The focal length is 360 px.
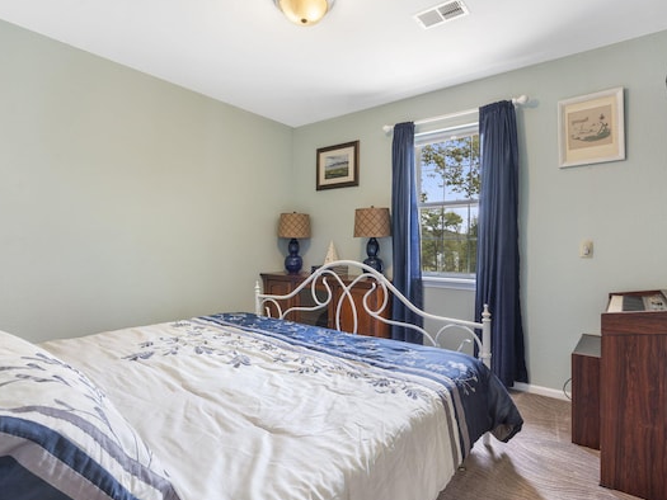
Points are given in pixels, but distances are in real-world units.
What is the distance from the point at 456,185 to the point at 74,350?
2885 millimetres

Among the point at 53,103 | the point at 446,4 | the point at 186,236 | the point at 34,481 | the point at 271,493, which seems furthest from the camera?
the point at 186,236

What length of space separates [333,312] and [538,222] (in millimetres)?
1795

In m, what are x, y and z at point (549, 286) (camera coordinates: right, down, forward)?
(1.56, 0.26, 2.63)

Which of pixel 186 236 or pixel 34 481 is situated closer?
pixel 34 481

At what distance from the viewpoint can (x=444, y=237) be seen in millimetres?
3217

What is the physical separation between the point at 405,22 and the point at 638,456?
2.54 metres

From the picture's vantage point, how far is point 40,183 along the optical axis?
239 cm

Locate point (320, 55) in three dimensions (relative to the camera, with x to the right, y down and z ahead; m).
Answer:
(-0.09, -1.43, 2.62)

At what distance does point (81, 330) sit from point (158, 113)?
1.77 m

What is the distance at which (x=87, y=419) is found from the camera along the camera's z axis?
622mm

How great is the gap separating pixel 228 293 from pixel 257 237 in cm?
65

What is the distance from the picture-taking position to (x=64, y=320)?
8.25 ft

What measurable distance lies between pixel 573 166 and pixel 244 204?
2.83m

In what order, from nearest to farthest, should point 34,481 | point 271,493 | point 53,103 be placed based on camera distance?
point 34,481
point 271,493
point 53,103

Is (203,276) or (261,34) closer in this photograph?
(261,34)

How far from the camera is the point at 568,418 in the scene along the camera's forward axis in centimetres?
233

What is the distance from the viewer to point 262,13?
2.13 metres

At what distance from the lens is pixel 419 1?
204 cm

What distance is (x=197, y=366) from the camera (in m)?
1.57

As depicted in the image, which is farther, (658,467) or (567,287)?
(567,287)

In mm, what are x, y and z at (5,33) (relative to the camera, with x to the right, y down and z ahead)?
(-2050, -1357, 2241)

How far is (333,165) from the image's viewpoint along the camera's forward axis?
3.82 m
